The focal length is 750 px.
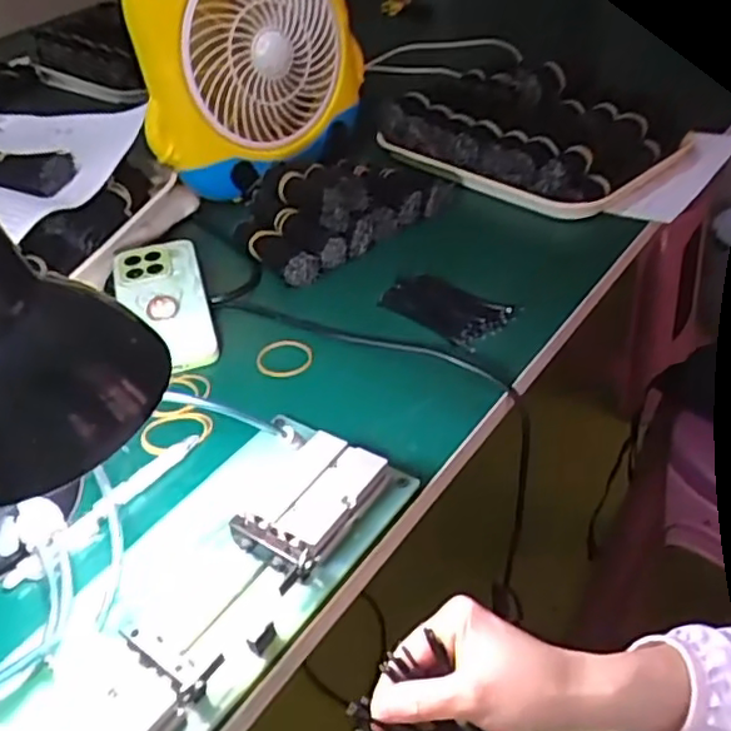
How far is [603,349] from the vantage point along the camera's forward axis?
1291mm

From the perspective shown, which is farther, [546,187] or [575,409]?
[575,409]

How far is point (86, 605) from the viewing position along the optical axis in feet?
1.368

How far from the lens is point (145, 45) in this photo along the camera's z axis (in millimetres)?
689

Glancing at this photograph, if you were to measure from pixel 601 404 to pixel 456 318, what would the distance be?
836 millimetres

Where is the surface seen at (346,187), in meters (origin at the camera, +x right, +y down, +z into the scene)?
(-0.018, -0.163, 0.688)

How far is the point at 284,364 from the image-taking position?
591 millimetres

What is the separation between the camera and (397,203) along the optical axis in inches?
28.49

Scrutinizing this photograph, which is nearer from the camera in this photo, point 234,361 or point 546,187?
point 234,361

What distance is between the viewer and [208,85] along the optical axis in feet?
2.406

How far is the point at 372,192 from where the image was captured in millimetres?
717

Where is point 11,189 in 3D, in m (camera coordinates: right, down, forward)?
(-0.317, -0.157, 0.672)

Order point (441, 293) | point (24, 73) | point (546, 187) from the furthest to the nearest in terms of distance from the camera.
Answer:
point (24, 73) → point (546, 187) → point (441, 293)

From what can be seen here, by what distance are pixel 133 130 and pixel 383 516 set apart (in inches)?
19.16

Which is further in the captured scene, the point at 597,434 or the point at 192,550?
the point at 597,434

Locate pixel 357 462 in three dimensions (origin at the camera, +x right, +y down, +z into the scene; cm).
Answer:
(-0.5, 6.0, 46.2)

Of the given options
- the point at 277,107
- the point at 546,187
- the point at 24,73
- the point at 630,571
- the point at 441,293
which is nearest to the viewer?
the point at 441,293

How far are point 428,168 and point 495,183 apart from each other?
0.083 m

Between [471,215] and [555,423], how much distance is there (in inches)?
24.09

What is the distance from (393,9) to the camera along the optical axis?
1.310m

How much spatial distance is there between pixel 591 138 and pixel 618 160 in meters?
0.049

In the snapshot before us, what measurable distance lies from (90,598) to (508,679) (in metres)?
0.231

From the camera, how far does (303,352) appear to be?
0.600 m
